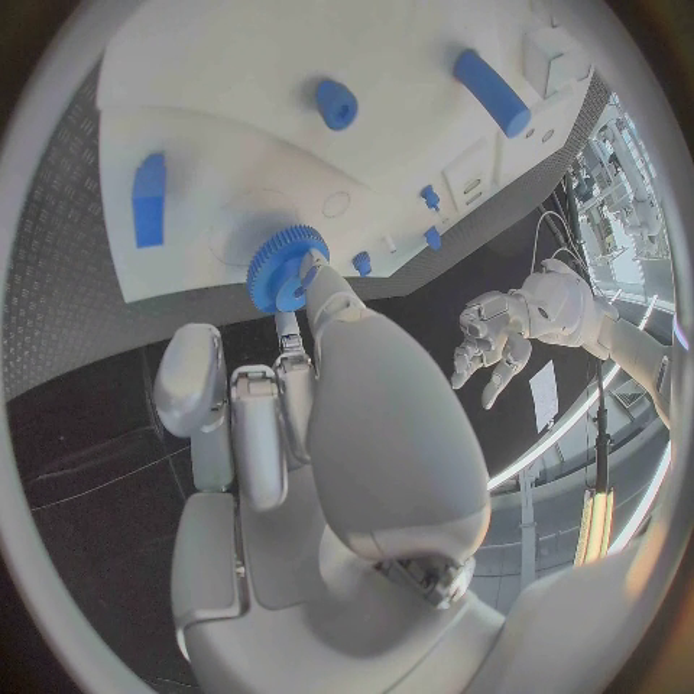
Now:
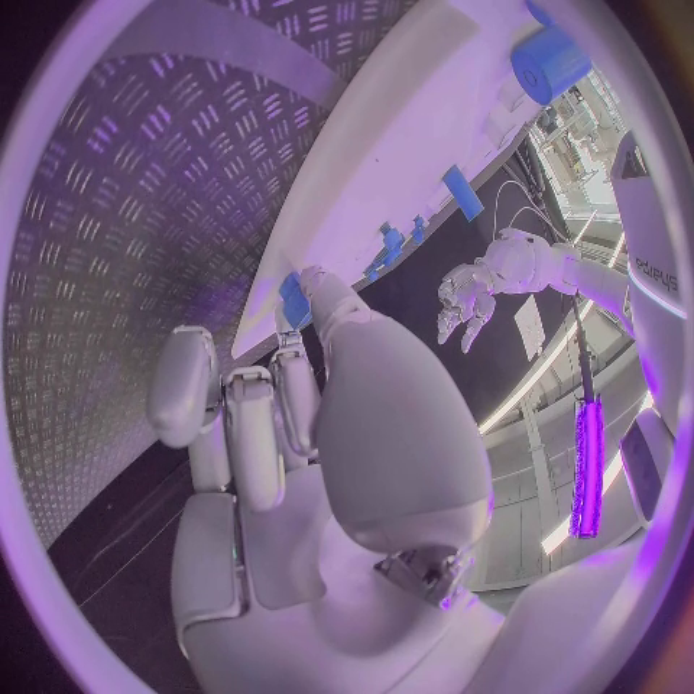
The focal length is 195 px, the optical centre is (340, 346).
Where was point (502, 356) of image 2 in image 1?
[509, 421]
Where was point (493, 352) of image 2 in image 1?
[500, 414]
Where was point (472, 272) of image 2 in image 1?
[505, 302]
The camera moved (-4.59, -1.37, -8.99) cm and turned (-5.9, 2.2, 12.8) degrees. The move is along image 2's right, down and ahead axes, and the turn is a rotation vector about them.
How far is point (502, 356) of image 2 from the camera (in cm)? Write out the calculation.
Match in image 1: (509, 421)
Lens distortion: too large to triangulate
Depth by eye ~ 101.4 cm
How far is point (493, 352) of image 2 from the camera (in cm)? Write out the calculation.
Match in image 1: (500, 414)
Lens distortion: too large to triangulate
Depth by eye ~ 102.4 cm
